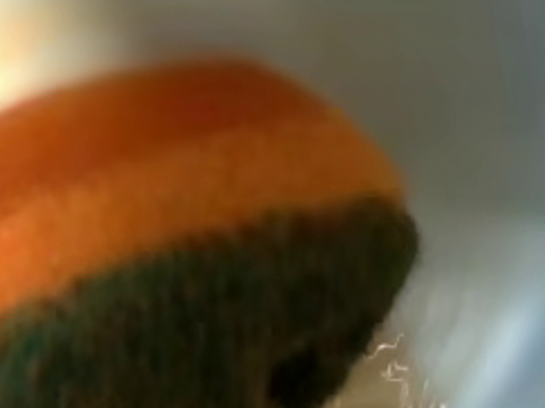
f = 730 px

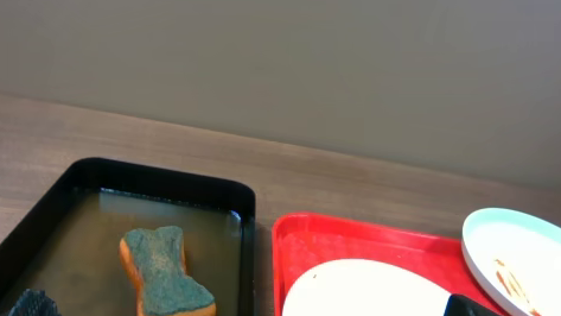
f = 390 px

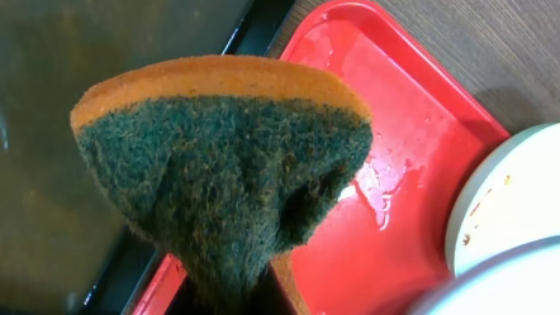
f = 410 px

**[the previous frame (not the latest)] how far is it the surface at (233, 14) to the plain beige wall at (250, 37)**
39 mm

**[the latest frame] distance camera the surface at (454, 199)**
378 mm

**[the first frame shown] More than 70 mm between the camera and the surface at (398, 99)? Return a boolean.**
true

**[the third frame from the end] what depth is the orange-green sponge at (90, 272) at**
69 mm

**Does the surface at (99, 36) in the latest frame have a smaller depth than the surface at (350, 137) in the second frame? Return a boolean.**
true

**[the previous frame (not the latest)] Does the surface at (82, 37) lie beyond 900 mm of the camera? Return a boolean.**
false

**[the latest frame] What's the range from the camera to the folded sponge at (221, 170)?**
72 mm

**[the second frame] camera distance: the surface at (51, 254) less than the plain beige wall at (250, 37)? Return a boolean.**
true

